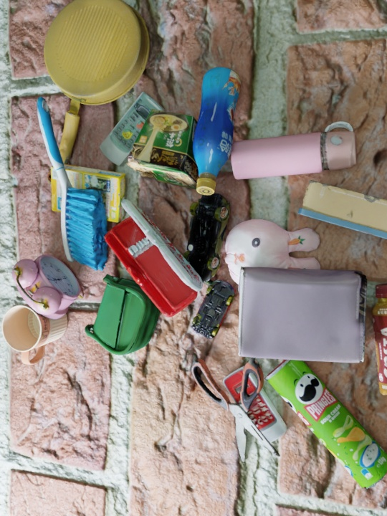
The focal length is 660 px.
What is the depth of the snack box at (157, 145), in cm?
112.7
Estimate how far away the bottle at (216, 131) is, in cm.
108.1
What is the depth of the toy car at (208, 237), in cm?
113.9
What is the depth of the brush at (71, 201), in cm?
115.6
